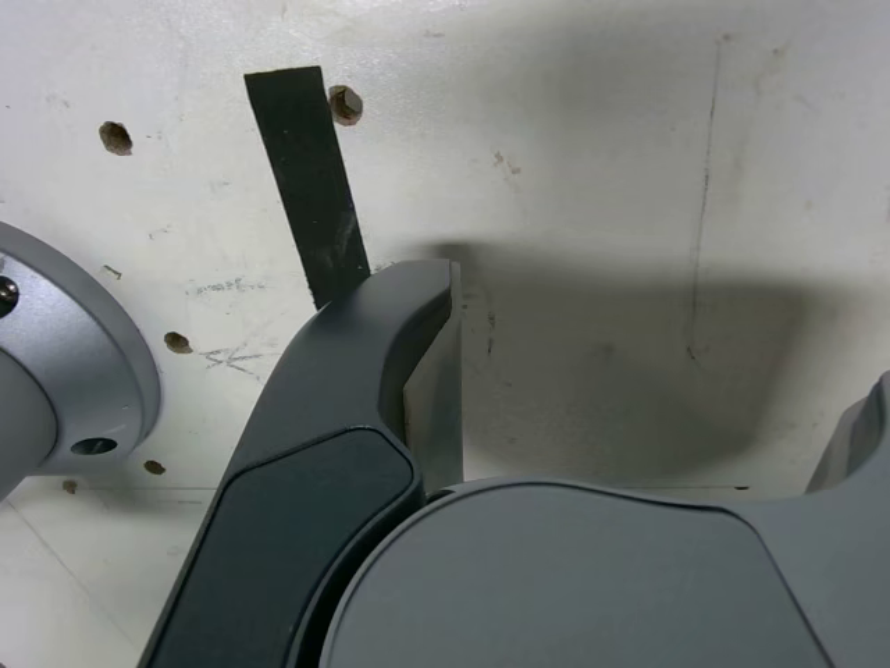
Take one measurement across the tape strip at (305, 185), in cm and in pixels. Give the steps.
Actual size ~ 2.0 cm
Endpoints: (279, 192), (347, 175)
Size in pixels = sqrt((347 - 279)**2 + (192 - 175)**2) = 70 px
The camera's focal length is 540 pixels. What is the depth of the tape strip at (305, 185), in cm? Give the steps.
Depth = focal length * actual size / size in pixels = 540 * 2.0 / 70 = 15.4 cm
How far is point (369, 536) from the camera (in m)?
0.063
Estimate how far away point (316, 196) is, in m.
0.147
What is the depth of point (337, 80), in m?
0.129
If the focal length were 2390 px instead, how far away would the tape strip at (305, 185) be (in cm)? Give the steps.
Depth = focal length * actual size / size in pixels = 2390 * 2.0 / 70 = 68.3 cm
